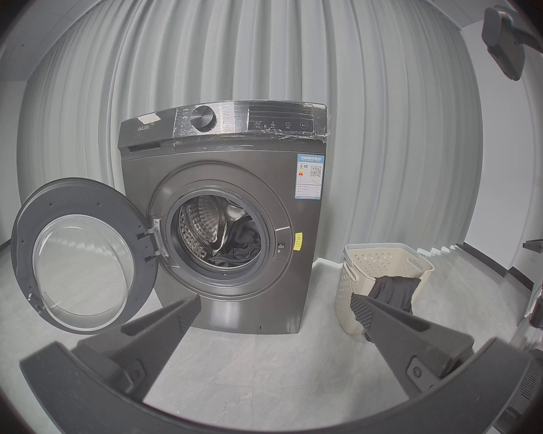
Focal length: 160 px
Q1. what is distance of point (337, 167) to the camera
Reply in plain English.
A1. The distance between the lens and point (337, 167) is 95.0 cm.

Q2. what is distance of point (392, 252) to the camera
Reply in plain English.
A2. The distance between the lens and point (392, 252) is 70.2 cm.

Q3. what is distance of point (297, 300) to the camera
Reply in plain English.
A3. The distance between the lens and point (297, 300) is 52.1 cm.

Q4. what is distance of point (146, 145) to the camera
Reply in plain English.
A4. The distance between the lens and point (146, 145) is 34.9 cm.

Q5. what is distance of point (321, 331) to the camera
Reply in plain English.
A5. The distance between the lens and point (321, 331) is 62.2 cm.

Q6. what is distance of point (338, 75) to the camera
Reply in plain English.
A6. The distance between the lens and point (338, 75) is 75.2 cm.

